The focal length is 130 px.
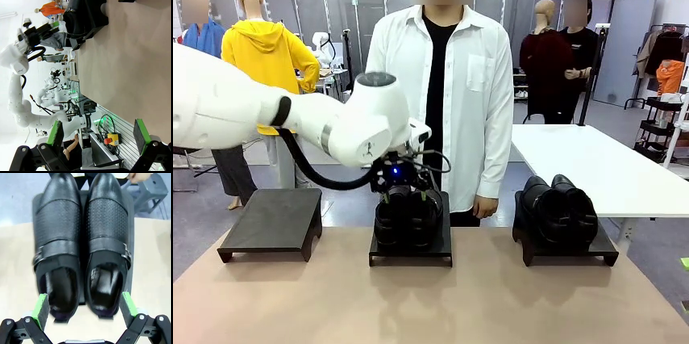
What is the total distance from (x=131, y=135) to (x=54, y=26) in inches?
26.48

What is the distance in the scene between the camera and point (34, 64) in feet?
16.576

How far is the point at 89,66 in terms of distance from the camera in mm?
847

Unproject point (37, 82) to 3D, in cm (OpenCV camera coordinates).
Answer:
(-195.9, -12.9, 508.6)

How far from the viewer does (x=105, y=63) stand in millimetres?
591

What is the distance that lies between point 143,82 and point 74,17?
406mm

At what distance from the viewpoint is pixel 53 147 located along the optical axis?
0.353 feet

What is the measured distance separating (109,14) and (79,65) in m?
0.712

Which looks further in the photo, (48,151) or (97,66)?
(97,66)

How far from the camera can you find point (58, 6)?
3.630 metres

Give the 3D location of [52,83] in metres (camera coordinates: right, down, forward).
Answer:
(-0.586, -0.036, 2.251)

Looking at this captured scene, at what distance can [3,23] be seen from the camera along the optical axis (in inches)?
183.73

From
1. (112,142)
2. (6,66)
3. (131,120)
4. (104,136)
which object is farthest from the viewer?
(104,136)

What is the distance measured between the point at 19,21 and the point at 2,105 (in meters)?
3.815

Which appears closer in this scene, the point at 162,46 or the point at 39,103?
the point at 162,46

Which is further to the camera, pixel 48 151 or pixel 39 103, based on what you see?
pixel 39 103

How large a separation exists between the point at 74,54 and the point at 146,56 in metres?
2.022

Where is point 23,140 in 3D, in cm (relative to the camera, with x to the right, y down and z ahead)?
(-252.0, 215.9, 444.9)

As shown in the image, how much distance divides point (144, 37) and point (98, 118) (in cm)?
81.9

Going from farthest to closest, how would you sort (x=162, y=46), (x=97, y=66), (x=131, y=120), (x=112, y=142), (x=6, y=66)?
(x=112, y=142) → (x=97, y=66) → (x=6, y=66) → (x=131, y=120) → (x=162, y=46)

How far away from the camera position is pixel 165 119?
0.253m

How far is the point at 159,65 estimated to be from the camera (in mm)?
266

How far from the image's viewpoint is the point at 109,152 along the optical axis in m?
0.875
